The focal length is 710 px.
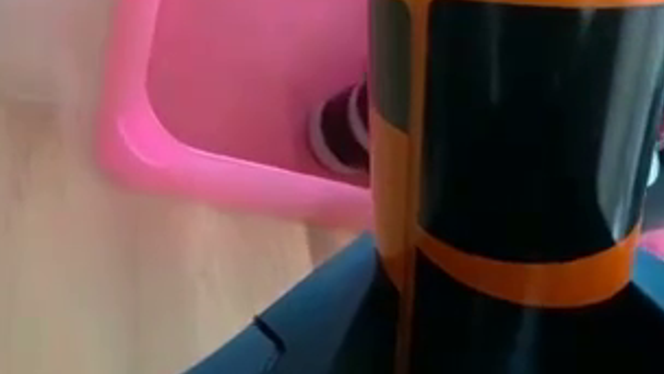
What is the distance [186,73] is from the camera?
276mm

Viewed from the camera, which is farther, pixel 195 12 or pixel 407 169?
pixel 195 12

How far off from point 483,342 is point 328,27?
0.259m

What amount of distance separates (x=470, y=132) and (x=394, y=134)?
0.010 metres

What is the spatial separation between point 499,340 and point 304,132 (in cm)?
22.8

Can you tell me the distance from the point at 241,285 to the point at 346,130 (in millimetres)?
69

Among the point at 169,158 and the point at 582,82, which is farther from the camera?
the point at 169,158

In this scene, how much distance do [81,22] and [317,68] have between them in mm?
96

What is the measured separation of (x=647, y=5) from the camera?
0.204 ft

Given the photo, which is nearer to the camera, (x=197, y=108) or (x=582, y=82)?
(x=582, y=82)

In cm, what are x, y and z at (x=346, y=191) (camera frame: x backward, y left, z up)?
(-22.4, -0.5, -0.1)

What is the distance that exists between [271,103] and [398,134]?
0.731 ft

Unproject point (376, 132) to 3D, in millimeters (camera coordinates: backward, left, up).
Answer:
(-79, -5, 6)

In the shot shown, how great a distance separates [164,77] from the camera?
271mm

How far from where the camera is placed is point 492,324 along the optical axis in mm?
76

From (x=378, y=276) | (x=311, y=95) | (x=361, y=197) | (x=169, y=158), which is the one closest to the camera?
(x=378, y=276)

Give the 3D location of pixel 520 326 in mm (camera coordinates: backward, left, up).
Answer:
(-75, -20, -15)

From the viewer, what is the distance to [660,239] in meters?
0.308

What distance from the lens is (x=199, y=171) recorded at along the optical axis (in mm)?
210

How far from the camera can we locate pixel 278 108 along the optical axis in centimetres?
29.5

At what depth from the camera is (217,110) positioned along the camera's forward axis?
27.9 centimetres

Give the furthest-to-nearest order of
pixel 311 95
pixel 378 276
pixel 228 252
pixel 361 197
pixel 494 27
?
pixel 311 95 → pixel 228 252 → pixel 361 197 → pixel 378 276 → pixel 494 27

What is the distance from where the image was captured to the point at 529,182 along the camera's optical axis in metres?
0.068
